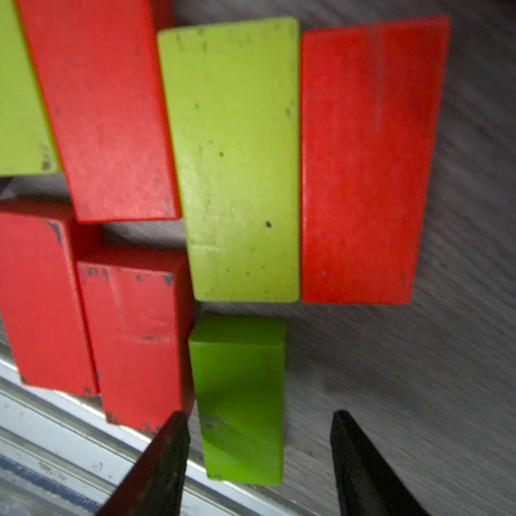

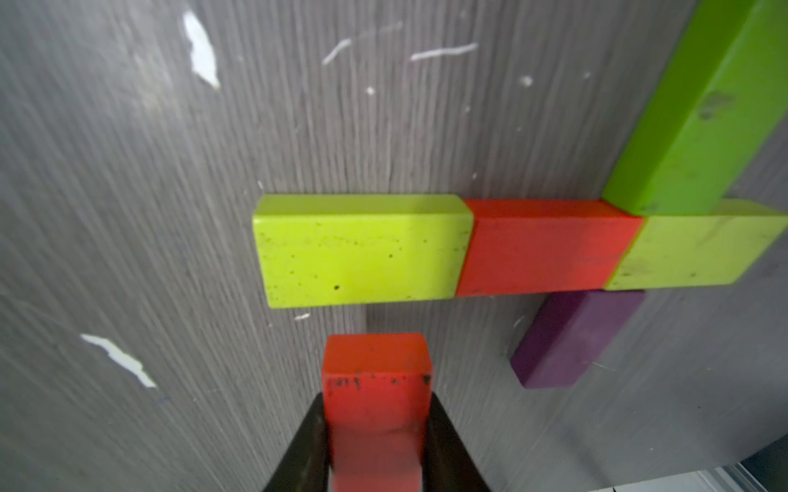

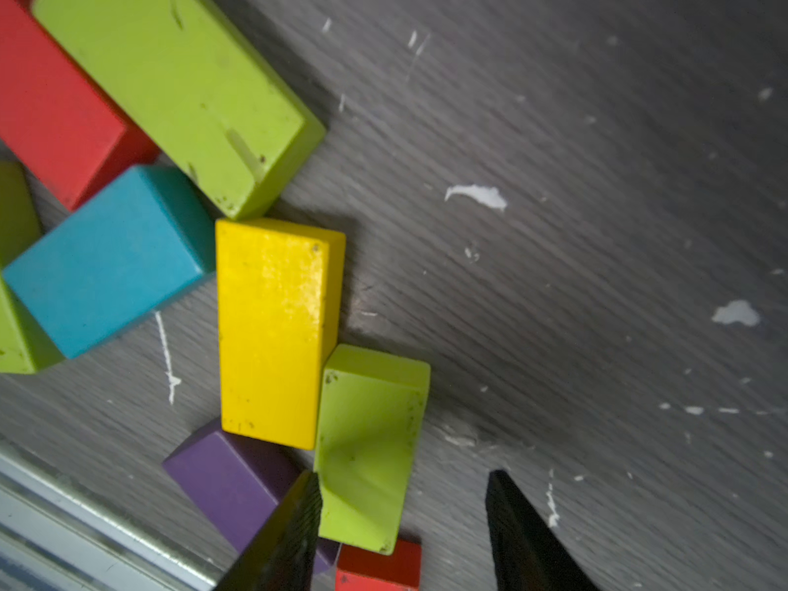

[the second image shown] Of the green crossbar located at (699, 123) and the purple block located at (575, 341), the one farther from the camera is the purple block.
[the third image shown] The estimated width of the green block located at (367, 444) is 3 cm.
